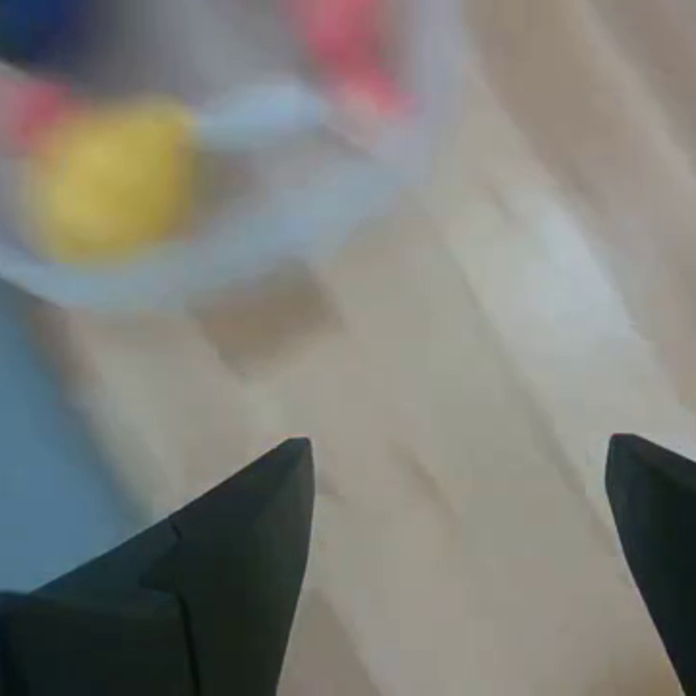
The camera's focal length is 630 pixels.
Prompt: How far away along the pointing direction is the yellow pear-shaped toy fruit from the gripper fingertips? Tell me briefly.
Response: 11.1 cm ahead.

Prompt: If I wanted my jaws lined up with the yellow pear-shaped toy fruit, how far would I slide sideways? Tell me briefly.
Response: Around 10.2 cm to the left.

